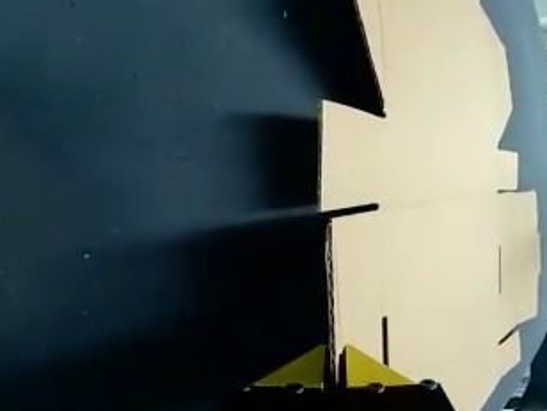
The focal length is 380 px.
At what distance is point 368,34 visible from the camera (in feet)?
0.518

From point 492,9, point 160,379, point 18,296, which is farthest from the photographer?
point 492,9

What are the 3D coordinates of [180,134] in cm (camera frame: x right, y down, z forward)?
(-3.0, -2.2, 11.5)

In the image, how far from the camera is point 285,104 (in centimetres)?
14.1

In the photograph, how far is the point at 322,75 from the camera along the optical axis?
6.09 inches

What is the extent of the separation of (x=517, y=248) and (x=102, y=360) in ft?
1.007

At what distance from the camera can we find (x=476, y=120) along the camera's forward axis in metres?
0.221

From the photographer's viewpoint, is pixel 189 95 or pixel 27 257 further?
pixel 189 95

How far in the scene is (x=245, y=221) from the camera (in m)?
0.128

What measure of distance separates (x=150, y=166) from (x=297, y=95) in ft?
0.221

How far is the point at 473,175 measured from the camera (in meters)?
0.210

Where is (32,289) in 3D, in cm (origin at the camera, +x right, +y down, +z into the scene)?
(-6.6, 2.1, 8.4)

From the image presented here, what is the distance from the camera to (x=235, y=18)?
12.8 cm

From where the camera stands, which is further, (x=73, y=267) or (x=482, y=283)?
(x=482, y=283)

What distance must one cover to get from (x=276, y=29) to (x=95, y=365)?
136mm

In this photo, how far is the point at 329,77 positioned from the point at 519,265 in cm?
24.4

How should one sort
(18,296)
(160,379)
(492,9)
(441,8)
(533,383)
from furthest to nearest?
1. (533,383)
2. (492,9)
3. (441,8)
4. (160,379)
5. (18,296)

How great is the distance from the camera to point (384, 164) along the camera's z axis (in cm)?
15.3

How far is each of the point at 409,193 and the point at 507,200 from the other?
147 millimetres

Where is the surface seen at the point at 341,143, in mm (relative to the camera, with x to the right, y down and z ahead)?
(26, -24, 142)

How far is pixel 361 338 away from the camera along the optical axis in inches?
5.45

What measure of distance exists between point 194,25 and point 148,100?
3.3 centimetres
